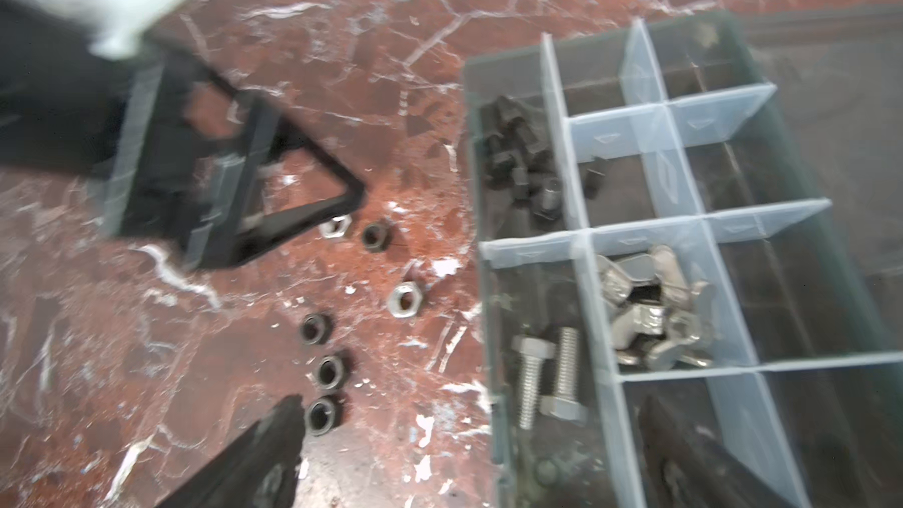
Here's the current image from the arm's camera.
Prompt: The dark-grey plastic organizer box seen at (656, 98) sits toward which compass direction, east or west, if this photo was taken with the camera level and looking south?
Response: west

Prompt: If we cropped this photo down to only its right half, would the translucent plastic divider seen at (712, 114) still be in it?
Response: yes

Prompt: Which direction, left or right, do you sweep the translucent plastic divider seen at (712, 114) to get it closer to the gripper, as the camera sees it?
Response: left

